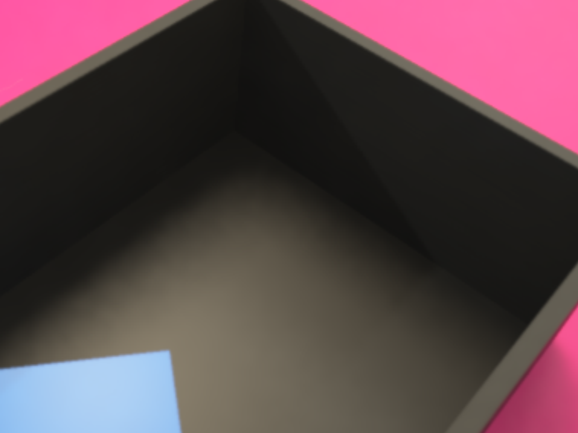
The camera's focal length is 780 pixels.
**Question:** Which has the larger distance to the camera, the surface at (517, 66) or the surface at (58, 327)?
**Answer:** The surface at (517, 66)

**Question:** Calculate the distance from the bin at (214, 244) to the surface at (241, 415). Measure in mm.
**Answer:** 48 mm

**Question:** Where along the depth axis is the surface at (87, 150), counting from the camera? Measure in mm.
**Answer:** 176 mm

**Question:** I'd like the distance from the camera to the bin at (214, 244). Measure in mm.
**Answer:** 197 mm

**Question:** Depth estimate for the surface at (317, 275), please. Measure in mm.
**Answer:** 195 mm

